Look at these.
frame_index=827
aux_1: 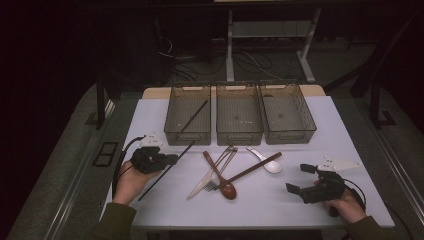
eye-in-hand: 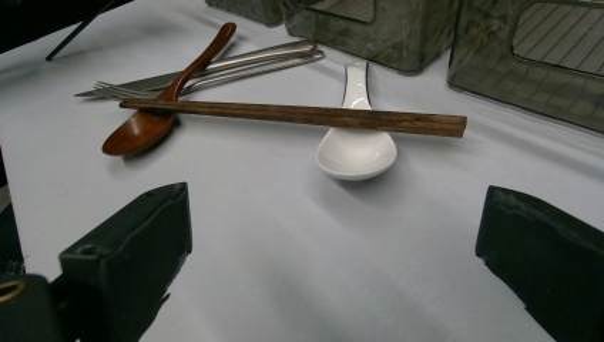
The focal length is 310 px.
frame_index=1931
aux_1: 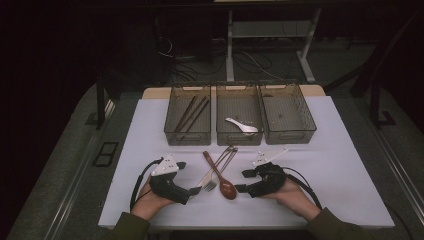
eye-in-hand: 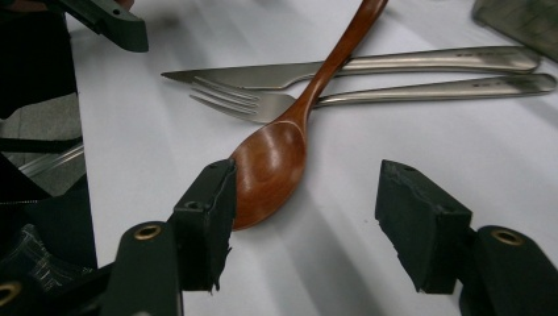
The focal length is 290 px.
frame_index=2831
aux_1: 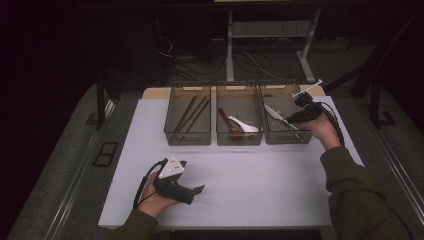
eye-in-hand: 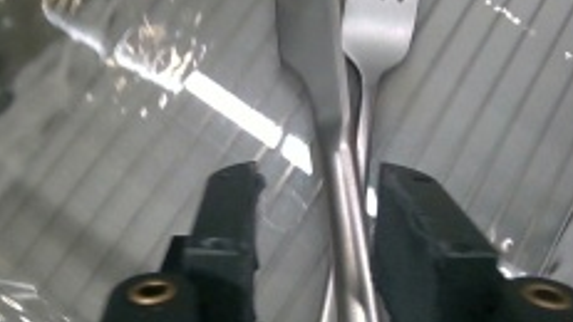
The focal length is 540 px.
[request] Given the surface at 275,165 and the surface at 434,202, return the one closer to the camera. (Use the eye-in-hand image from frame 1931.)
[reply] The surface at 434,202.
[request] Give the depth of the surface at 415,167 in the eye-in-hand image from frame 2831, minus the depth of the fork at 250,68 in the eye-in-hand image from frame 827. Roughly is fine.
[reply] -0.09m.
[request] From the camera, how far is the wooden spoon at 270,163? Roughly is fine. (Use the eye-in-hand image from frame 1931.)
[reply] 0.15m.
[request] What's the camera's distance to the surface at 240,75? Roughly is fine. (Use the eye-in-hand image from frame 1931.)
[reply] 0.20m.
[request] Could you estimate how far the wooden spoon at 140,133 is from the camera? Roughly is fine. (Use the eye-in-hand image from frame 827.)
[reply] 0.23m.
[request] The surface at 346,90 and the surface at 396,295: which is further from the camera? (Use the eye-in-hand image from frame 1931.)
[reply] The surface at 346,90.
